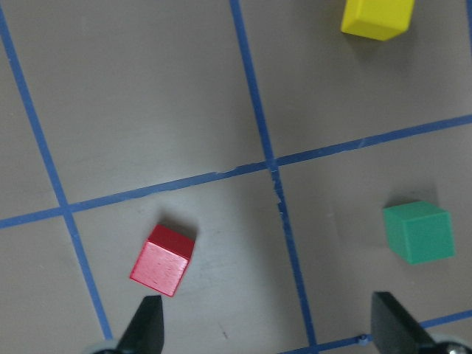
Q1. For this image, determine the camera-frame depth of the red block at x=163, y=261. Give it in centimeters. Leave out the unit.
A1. 35.8

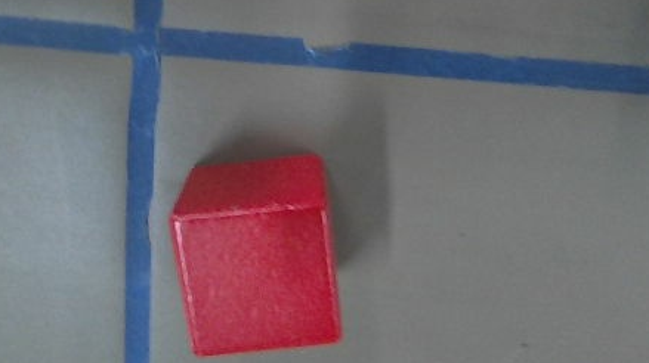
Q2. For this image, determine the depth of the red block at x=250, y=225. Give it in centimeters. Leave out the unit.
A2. 20.8

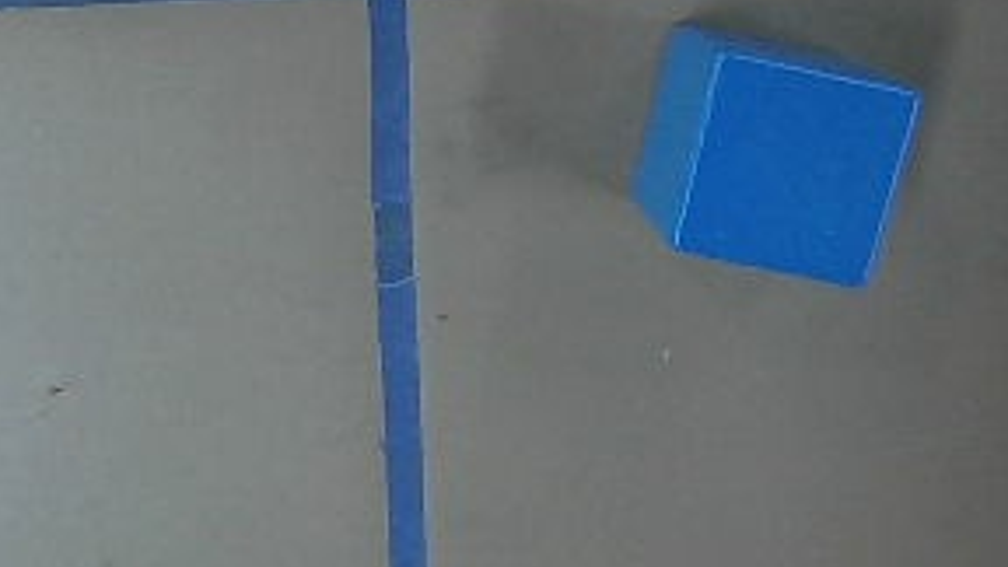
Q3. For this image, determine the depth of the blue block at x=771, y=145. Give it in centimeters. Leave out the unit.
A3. 37.8

